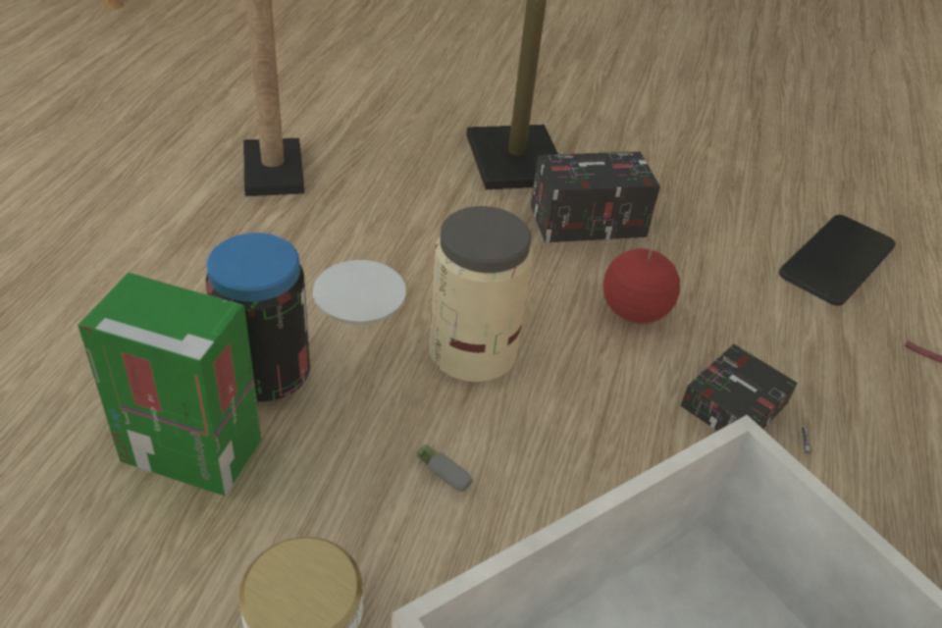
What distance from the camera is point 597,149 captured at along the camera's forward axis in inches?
44.47

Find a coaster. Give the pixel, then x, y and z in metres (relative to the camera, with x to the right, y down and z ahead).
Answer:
(359, 291), at (-0.112, -0.022, 0.892)

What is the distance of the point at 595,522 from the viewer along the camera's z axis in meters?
0.583

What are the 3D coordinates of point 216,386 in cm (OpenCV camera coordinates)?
(-18.2, 5.2, 63.8)

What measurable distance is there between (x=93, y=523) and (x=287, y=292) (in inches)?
9.02

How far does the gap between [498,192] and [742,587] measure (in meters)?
0.534

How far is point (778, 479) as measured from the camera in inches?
24.89

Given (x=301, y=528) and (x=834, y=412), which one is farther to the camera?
(x=834, y=412)

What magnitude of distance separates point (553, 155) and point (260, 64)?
328 millimetres

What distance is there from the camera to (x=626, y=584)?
0.676m

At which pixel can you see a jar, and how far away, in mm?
[479, 292], 739 mm

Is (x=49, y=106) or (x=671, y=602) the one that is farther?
(x=49, y=106)

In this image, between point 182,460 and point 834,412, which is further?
point 834,412

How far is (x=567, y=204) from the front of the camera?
948 mm

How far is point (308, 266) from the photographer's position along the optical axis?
92.1 cm

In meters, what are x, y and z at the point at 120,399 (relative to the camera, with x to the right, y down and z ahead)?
(-0.262, 0.064, 0.664)

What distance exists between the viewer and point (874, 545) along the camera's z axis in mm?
579

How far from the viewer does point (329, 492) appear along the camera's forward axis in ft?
2.360

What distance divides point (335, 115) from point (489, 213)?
453 millimetres
